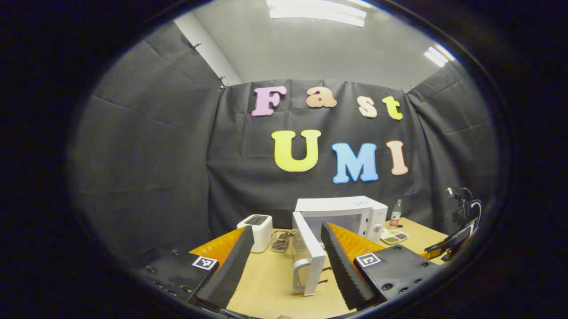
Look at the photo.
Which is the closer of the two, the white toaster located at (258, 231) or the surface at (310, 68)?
white toaster located at (258, 231)
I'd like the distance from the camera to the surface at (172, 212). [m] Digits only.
0.604
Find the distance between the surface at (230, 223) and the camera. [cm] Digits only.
95.4
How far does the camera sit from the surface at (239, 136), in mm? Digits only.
1046
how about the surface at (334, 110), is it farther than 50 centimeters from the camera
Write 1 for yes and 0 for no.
1
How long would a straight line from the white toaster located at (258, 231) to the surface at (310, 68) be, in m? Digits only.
2.862
